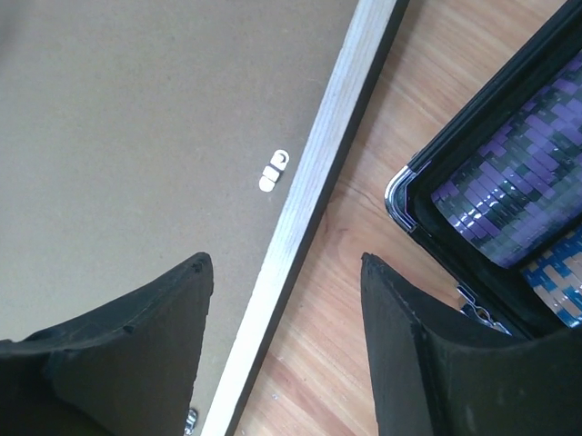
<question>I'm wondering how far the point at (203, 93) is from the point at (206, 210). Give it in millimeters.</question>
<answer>65 mm</answer>
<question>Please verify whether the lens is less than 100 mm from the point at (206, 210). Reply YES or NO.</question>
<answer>NO</answer>
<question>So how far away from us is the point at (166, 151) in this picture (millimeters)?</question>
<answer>229 mm</answer>
